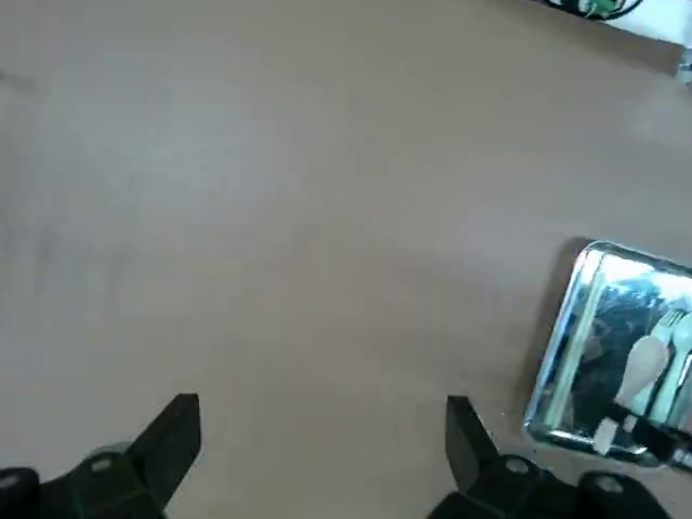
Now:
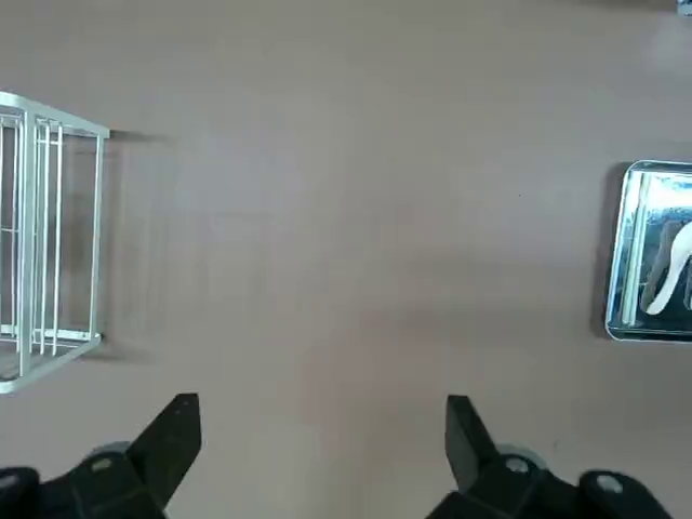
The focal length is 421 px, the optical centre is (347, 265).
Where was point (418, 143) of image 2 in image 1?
[348, 159]
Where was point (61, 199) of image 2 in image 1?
out of view
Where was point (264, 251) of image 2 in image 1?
[130, 250]
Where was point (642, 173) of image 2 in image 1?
[603, 254]
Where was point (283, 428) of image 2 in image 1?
hidden
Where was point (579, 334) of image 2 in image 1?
[492, 425]
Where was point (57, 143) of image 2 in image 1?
out of view
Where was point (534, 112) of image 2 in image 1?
[493, 154]
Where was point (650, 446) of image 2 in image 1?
out of view
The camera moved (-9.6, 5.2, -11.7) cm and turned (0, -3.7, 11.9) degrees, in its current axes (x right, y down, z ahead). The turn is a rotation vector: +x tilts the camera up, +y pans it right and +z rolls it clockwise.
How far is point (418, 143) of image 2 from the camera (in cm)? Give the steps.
In image 1: (348, 159)
Lens distortion: small
Without the rotation = (348, 159) rotated by (0, 3.7, -11.9) degrees = (353, 158)
Parallax in x = 353 − 418 = -65 px
Pixels from centre = 353 − 347 = 6 px
Depth = (focal length × move right − pixels from centre × move ahead) / parallax = (421 × (-9.6) − 6 × (-11.7)) / (-65) = (-4041.6 − (-70.2)) / (-65) = -3971.4 / (-65) = 61.1 cm
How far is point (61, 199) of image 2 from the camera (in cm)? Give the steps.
In image 1: out of view, so can't triangulate
Depth by eye ≈ 59.8 cm
